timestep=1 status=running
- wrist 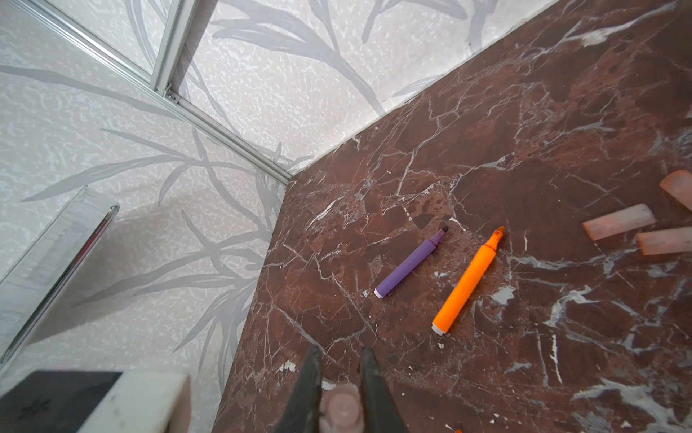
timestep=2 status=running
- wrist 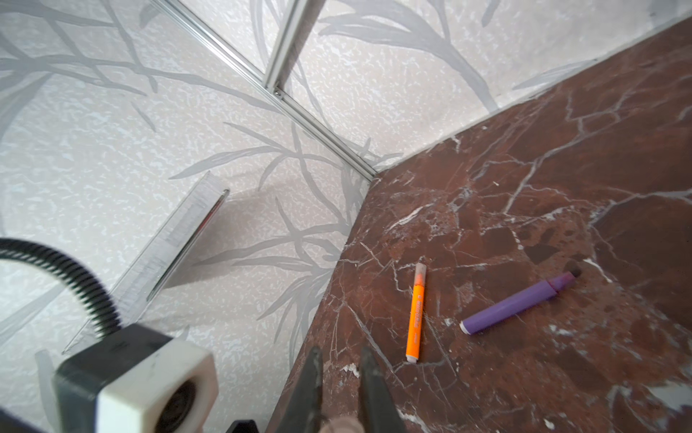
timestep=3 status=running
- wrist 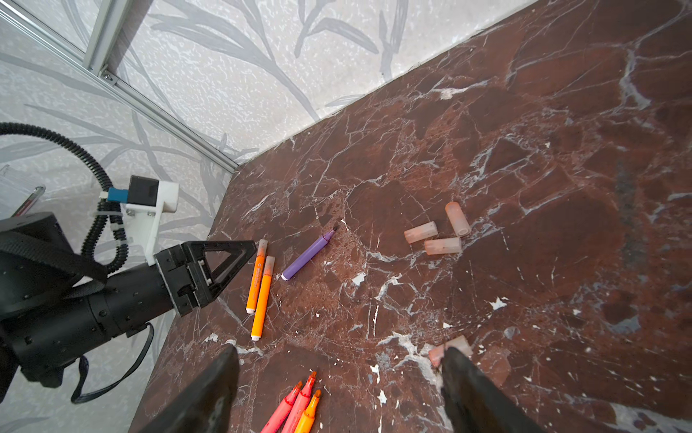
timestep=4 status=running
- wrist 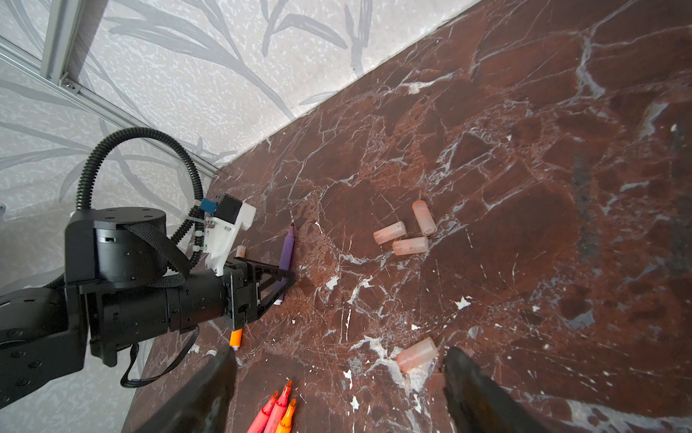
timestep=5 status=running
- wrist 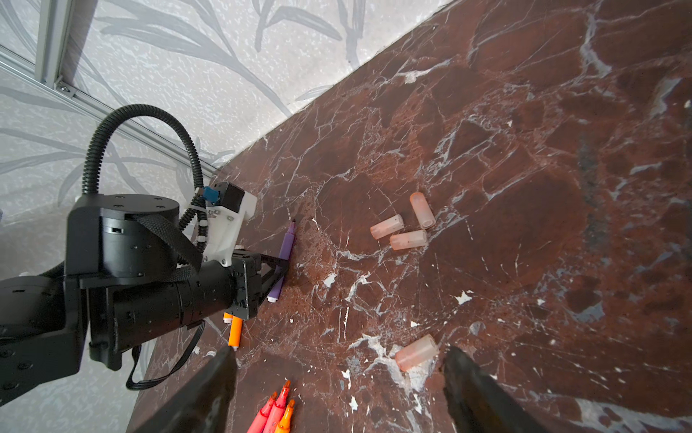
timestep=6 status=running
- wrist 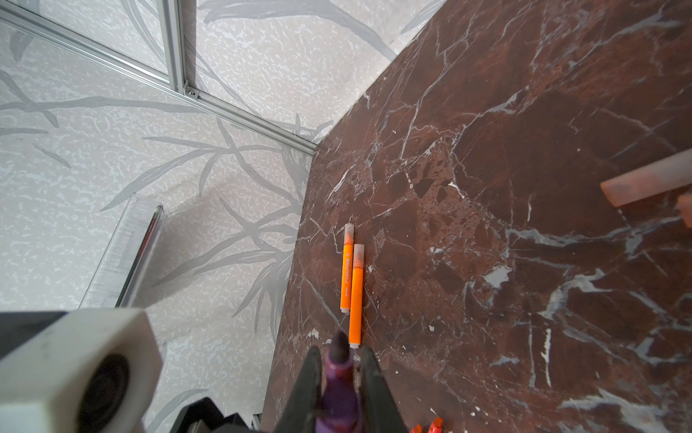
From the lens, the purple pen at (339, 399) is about 3.2 inches away.
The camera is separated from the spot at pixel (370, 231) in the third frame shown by 13.7 inches.
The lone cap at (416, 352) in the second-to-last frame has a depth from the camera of 8.2 inches.
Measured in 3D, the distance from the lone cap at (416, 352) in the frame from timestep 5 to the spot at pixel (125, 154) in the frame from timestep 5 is 33.3 inches.
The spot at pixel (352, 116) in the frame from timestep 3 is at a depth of 20.2 inches.
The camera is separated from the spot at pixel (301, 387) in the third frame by 11.9 inches.
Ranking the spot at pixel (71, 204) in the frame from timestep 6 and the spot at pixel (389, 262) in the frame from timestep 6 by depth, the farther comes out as the spot at pixel (71, 204) in the frame from timestep 6.
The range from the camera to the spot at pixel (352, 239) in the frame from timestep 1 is 16.9 inches.
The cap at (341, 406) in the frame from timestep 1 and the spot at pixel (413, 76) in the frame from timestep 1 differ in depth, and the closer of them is the cap at (341, 406) in the frame from timestep 1.
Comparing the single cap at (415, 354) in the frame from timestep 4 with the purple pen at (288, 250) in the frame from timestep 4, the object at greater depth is the purple pen.
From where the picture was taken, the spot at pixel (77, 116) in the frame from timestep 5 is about 24.1 inches away.
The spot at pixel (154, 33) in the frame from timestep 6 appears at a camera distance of 20.8 inches.
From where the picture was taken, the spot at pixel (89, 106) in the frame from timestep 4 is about 24.1 inches away.
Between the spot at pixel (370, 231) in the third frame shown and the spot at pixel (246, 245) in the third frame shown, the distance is 6.6 inches.
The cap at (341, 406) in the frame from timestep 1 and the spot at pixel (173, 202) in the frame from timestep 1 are 26.6 inches apart.
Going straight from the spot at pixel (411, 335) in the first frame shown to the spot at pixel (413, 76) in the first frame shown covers 17.7 inches.
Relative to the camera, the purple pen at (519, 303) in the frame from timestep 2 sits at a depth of 9.7 inches.
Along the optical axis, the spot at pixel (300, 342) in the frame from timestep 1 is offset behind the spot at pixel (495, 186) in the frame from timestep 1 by 5.1 inches.
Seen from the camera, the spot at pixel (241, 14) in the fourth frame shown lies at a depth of 17.3 inches.
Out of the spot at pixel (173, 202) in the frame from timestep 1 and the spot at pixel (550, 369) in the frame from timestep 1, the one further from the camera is the spot at pixel (173, 202) in the frame from timestep 1.
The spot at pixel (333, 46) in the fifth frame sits 18.5 inches from the camera.
